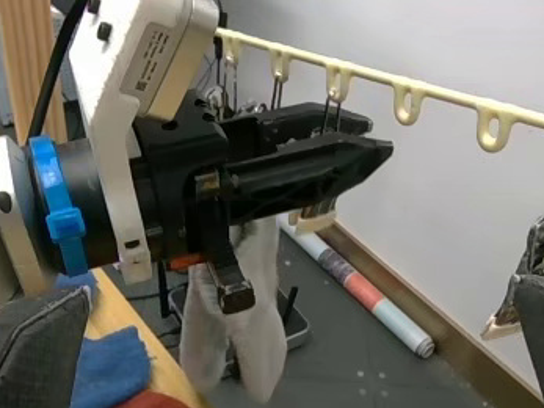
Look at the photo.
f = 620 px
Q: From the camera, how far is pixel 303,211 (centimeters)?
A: 26.7 centimeters
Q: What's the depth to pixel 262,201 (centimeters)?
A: 24.1 centimeters
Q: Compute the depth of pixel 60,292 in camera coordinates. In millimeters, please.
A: 96 millimeters
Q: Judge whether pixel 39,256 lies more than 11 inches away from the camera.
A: No
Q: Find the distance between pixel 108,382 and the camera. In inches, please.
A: 16.2 inches
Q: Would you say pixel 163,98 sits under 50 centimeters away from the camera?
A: Yes
